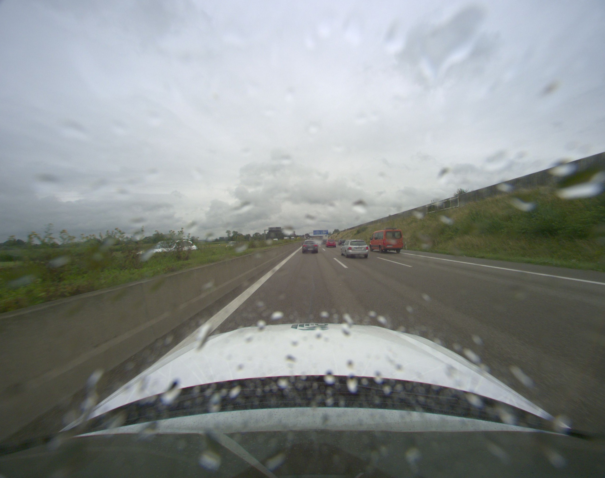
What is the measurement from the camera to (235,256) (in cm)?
829

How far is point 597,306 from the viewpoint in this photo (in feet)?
15.9

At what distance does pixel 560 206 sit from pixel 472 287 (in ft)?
65.5

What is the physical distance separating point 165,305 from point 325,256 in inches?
647

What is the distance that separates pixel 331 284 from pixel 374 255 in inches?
526

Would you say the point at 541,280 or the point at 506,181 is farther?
the point at 506,181

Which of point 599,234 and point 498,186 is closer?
point 599,234

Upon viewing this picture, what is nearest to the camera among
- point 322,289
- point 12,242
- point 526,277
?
point 12,242

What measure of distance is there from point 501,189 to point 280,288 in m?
35.8

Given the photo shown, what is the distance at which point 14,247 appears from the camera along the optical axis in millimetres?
3924

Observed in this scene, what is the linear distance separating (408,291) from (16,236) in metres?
8.40

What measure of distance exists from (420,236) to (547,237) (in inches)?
792

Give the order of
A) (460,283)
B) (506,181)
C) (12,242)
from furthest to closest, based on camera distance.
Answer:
(506,181) → (460,283) → (12,242)

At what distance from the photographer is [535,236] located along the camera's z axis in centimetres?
1674

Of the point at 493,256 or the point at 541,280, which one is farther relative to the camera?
the point at 493,256

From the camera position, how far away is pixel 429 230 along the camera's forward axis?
35059 mm

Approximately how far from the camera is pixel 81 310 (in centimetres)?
250

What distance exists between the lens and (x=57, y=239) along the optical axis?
13.5 feet

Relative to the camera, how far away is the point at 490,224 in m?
22.2

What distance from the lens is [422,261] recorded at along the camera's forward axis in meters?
14.5

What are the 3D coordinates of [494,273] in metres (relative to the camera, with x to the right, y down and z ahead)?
(7.60, 1.44, 9.18)

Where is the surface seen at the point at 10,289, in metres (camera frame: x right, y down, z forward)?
(-4.15, 0.72, 3.17)

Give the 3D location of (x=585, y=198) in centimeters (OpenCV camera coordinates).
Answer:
(1858, -254, 1508)
